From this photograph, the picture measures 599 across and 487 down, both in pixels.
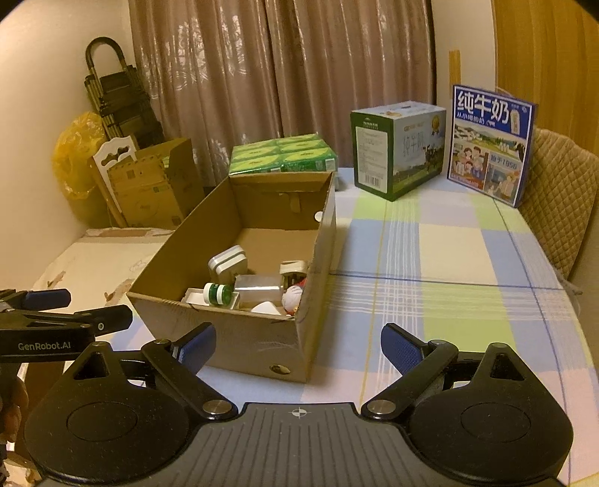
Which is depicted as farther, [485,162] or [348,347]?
[485,162]

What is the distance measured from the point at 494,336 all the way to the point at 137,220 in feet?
5.032

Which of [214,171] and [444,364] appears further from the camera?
[214,171]

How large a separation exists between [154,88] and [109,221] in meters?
1.014

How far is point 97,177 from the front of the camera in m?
1.146

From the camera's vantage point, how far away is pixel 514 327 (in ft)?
1.072

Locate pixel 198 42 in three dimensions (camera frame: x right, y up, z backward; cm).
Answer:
(-62.0, 132.4, -125.8)

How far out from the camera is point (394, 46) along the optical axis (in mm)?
1108

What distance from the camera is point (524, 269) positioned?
0.412 metres

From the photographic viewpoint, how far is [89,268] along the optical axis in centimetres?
107.8

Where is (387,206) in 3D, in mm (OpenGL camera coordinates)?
(204, 119, -626)

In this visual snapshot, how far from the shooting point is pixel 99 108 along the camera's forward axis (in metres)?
1.220

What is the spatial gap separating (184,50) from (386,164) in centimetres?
161.6

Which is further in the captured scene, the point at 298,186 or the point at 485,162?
the point at 485,162

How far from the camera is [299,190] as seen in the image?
0.524 m

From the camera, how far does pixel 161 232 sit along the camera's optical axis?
1.215m

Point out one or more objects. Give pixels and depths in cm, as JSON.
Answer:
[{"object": "blue milk box", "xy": [490, 144], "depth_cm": 54.6}, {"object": "table", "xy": [449, 262], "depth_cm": 46.0}, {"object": "green-and-white milk carton box", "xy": [397, 150], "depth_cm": 56.8}]

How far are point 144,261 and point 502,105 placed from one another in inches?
52.90
